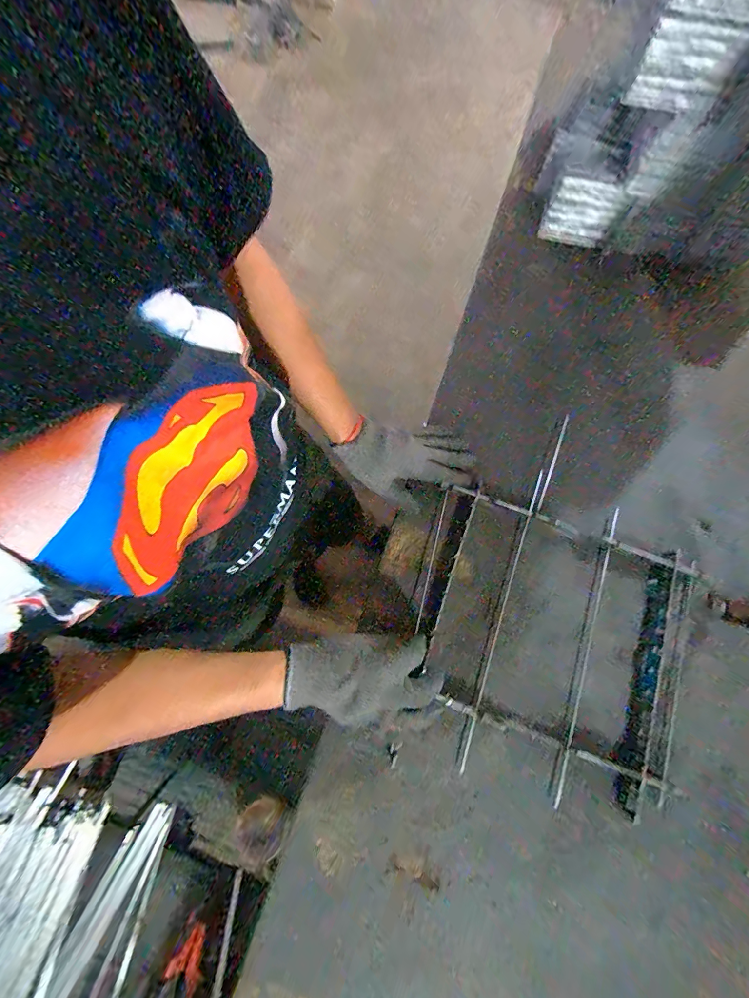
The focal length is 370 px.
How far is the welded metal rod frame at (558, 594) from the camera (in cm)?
47.7
